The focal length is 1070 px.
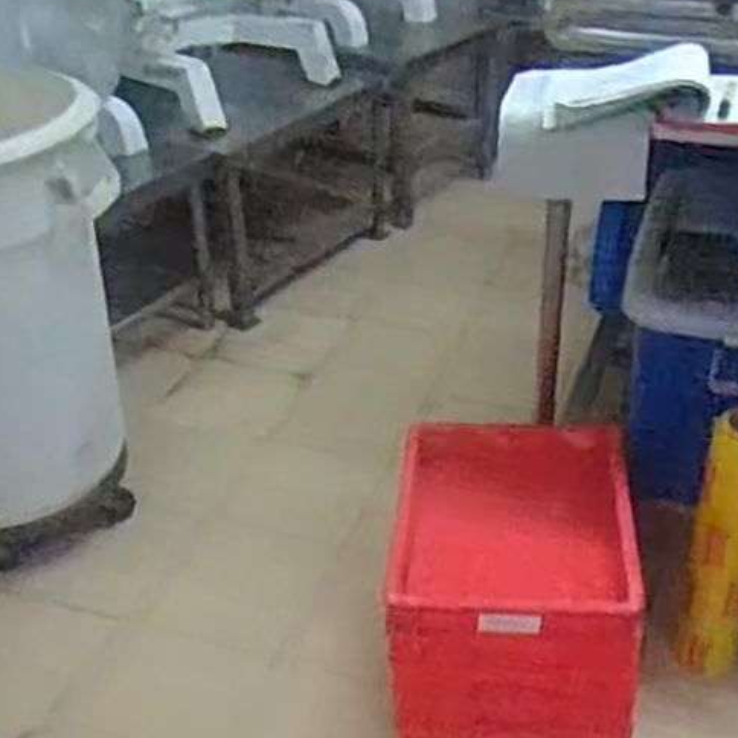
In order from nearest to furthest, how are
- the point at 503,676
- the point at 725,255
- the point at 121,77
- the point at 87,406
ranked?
the point at 503,676
the point at 725,255
the point at 87,406
the point at 121,77

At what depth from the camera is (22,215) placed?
5.696 ft

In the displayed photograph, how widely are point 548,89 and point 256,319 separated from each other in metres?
1.45

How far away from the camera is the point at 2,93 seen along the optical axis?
1868 millimetres

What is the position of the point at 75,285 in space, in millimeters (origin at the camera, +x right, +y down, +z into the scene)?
(-502, -141, 1850)

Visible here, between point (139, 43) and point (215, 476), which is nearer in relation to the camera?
point (215, 476)

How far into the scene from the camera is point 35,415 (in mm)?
1938

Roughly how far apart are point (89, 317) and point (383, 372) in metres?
1.04

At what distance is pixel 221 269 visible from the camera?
2.85 m

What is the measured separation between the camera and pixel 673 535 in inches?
69.66

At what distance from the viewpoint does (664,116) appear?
155.4 cm

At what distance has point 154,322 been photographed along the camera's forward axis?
2.72m

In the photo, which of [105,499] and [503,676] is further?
[105,499]

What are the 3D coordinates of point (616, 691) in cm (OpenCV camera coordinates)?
(36.4, 47.4, 154.6)

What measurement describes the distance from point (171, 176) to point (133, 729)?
1.46 meters

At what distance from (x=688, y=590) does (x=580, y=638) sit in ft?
0.77

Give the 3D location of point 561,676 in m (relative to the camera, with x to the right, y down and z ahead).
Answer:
(0.283, 0.450, 1.543)

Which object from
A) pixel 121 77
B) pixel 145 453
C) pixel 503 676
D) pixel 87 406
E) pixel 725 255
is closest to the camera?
pixel 503 676

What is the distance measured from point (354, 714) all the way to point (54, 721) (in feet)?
1.62

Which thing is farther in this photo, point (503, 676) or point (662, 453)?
point (662, 453)

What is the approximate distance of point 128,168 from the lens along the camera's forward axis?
262.1cm

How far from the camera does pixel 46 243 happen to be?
69.59 inches

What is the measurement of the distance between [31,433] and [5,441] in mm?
47
